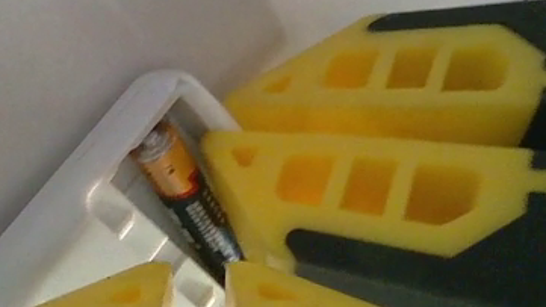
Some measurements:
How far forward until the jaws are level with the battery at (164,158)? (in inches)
Approximately 1.0 inches

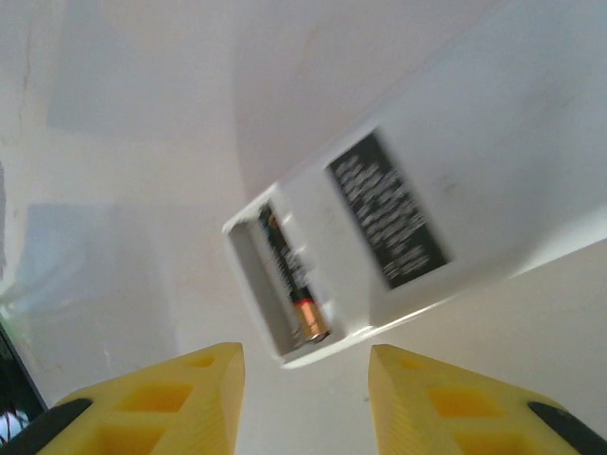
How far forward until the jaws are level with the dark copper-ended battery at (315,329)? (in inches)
Approximately 0.5 inches

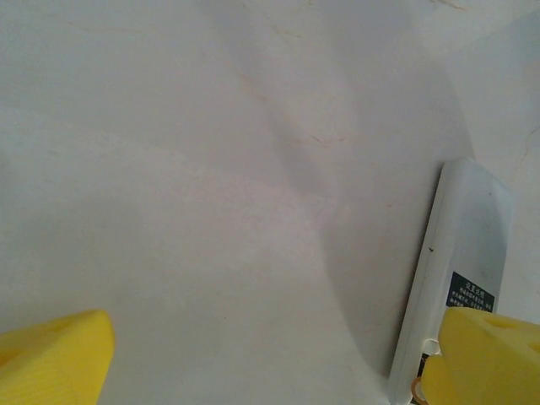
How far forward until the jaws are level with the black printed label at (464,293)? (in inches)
Approximately 2.2 inches

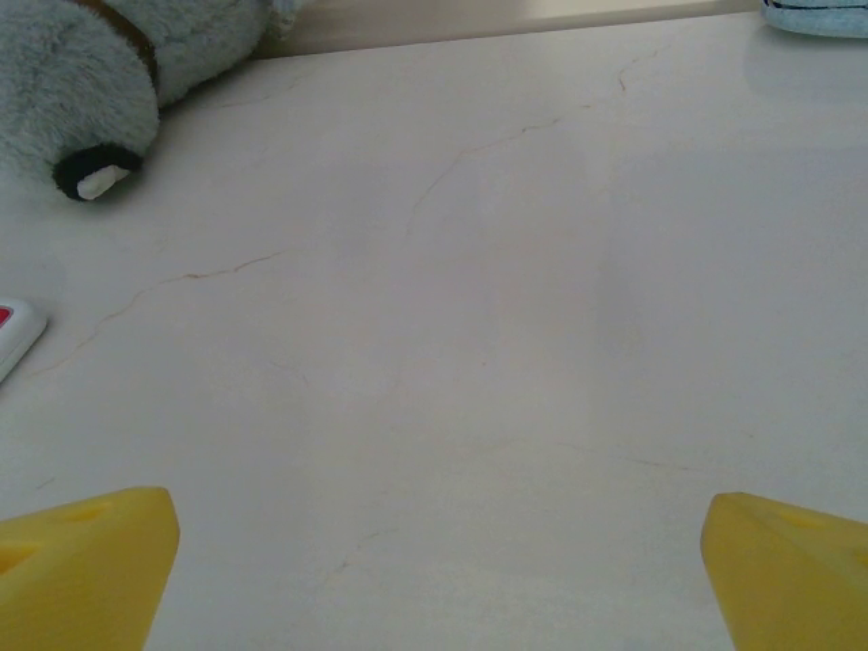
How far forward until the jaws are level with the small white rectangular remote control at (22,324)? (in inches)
Approximately 5.6 inches

